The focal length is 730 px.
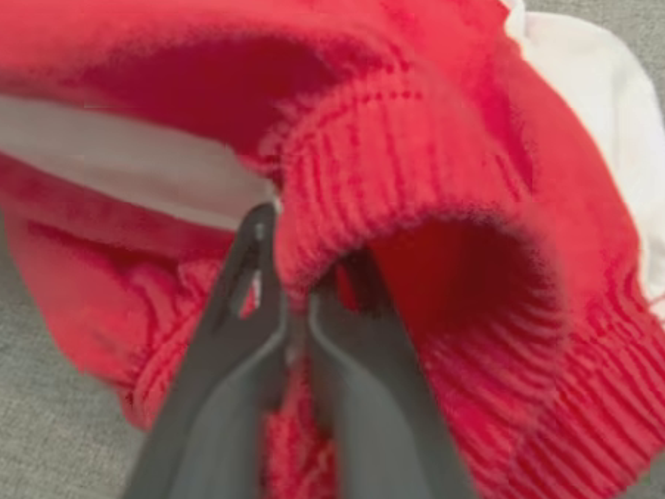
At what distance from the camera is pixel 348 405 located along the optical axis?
7.3 cm

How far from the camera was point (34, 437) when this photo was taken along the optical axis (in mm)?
190

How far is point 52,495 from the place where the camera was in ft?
0.591

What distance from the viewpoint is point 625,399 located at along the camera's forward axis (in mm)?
119

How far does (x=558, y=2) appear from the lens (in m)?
0.252

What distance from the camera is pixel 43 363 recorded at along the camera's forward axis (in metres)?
0.201
